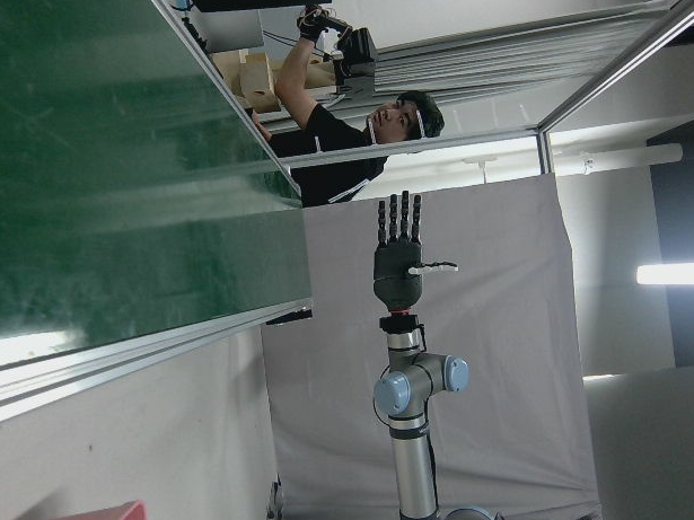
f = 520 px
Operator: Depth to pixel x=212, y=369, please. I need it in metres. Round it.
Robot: 1.08 m
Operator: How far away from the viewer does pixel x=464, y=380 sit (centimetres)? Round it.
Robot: 114 cm
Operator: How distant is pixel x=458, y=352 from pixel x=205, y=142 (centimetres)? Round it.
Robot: 120 cm
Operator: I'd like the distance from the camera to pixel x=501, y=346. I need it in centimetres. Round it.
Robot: 154 cm
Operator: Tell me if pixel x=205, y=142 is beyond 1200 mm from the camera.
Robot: No
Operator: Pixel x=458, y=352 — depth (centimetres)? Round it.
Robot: 155 cm
